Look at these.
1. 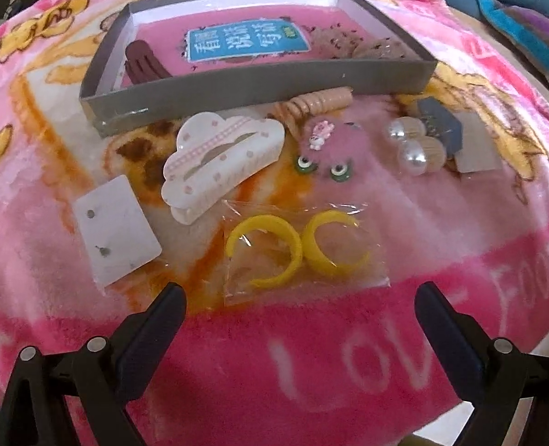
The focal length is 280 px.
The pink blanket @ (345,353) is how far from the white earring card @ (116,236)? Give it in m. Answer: It's about 0.132 m.
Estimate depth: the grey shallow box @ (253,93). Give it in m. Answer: 0.191 m, roughly.
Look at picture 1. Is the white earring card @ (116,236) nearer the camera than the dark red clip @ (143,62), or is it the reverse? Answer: The white earring card is closest.
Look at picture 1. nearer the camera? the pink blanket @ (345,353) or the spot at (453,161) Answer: It looks like the pink blanket @ (345,353) is nearer.
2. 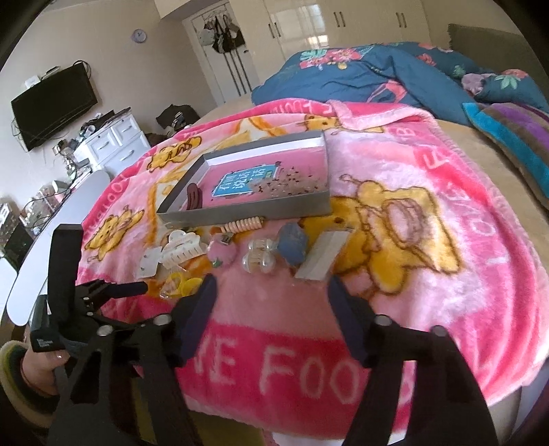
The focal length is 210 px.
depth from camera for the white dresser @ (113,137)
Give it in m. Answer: 1.155 m, roughly.
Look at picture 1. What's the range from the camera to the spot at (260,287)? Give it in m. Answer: Looks like 0.137 m.
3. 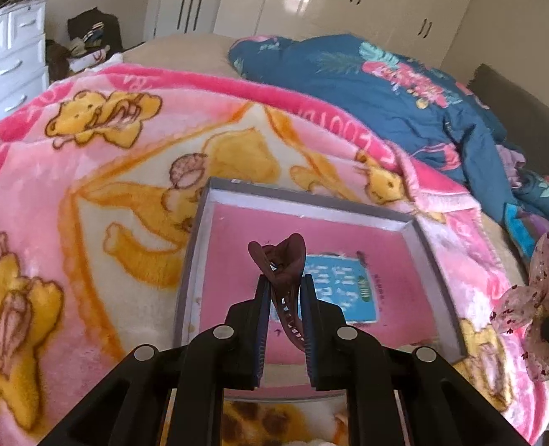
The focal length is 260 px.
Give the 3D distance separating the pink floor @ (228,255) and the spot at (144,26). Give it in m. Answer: Estimated: 3.451 m.
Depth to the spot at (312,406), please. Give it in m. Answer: 0.181 m or so.
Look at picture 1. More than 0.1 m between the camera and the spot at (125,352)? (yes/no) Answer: no
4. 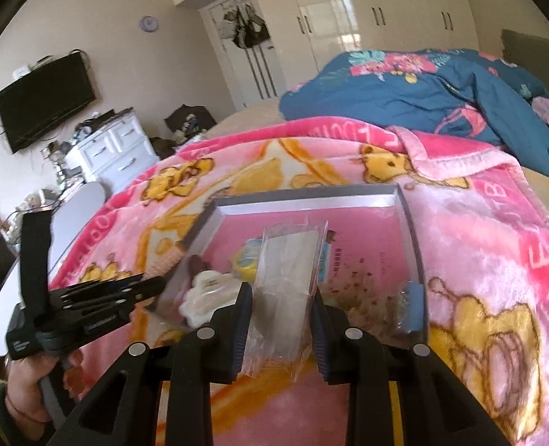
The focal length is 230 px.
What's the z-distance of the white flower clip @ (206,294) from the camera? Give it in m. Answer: Its depth is about 0.210 m.
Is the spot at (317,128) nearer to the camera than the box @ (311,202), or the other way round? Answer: The box @ (311,202) is closest.
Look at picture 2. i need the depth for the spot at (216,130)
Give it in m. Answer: Around 0.693 m.
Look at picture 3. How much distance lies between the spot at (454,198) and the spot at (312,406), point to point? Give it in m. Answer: Close to 0.496 m.
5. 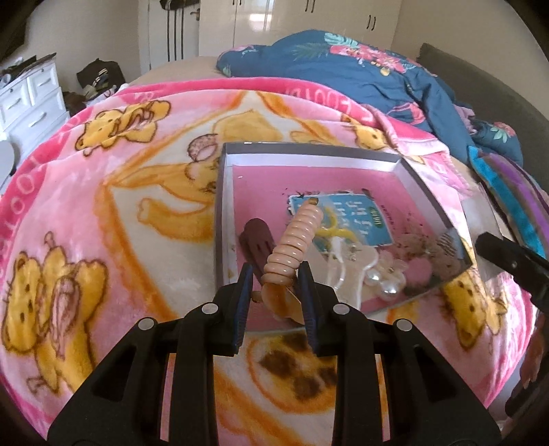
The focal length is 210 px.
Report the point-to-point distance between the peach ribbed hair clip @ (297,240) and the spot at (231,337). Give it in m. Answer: ~0.066 m
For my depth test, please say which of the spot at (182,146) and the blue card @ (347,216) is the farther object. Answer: The spot at (182,146) is farther.
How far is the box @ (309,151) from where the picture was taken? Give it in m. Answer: The camera is 0.292 m from the box @ (309,151).
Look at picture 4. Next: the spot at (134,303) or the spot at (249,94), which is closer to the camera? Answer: The spot at (134,303) is nearer.
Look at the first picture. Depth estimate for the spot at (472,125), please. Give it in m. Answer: Depth: 0.190 m.
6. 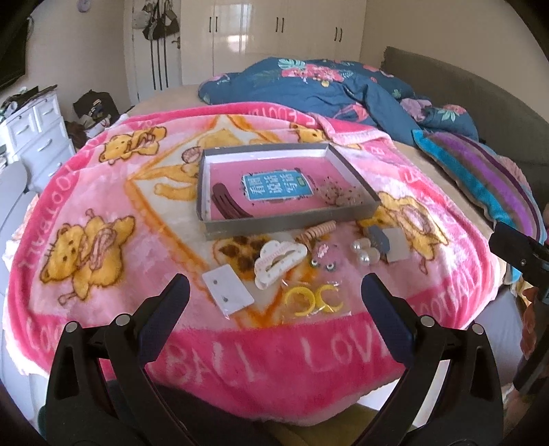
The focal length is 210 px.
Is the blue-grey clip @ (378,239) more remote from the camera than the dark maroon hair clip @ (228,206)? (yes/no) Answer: no
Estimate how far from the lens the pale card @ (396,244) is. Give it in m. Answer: Around 0.301 m.
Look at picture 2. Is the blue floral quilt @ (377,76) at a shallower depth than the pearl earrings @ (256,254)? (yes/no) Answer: no
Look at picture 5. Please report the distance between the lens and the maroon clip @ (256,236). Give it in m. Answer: Depth: 0.192 m.
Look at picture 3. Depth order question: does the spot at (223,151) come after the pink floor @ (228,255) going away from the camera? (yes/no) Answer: yes
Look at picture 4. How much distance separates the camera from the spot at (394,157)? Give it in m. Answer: Roughly 0.369 m.
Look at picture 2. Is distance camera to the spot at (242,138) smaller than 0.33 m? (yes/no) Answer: no
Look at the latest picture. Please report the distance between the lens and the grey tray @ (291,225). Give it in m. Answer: Estimated at 0.319 m.
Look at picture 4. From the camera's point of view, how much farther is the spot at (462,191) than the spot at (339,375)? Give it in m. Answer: It's 0.213 m deeper.
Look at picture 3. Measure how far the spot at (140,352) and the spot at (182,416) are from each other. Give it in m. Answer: approx 0.029 m
